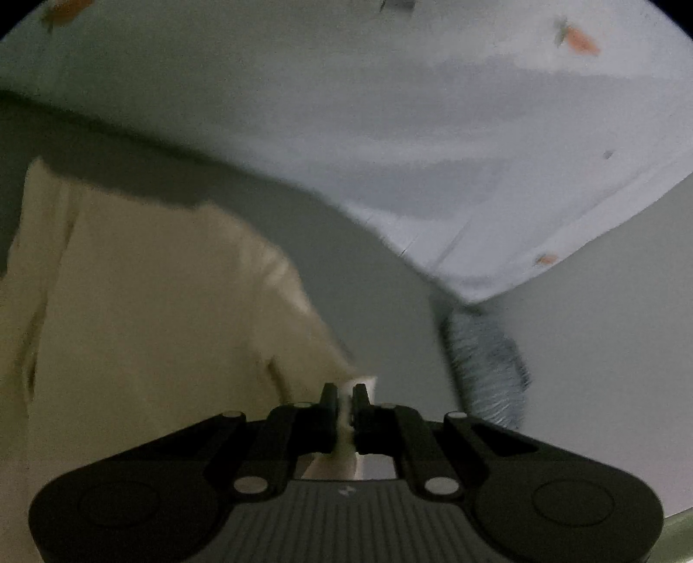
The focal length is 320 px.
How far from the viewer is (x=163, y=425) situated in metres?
0.218

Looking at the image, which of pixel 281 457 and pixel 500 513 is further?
pixel 281 457

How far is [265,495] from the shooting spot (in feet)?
0.172

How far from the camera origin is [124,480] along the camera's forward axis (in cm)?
4.7

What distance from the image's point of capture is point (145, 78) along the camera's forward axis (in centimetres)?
20.3

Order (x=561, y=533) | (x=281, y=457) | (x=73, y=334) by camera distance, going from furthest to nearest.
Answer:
1. (x=73, y=334)
2. (x=281, y=457)
3. (x=561, y=533)

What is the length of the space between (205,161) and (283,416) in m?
0.359

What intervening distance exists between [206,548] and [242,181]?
1.346 ft

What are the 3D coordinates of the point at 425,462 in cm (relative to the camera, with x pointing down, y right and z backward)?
(3.7, 1.7, -6.3)

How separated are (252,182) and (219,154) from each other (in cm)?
6.8

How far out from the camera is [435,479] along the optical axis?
0.057 meters

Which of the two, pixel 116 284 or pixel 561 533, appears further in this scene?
pixel 116 284

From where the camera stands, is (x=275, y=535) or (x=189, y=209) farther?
(x=189, y=209)

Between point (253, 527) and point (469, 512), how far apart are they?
40 mm

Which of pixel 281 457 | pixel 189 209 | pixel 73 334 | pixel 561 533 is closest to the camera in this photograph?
pixel 561 533

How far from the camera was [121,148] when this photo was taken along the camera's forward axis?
0.862 feet

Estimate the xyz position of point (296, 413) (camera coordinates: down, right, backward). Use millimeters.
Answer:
(36, -16, -93)

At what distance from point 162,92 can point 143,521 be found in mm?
336

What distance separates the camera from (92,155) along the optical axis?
0.234m

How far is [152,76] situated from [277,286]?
0.266 metres

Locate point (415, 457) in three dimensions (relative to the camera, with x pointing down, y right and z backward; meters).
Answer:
(0.037, 0.015, -0.066)

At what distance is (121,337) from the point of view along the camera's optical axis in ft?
0.730

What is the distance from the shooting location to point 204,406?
251mm
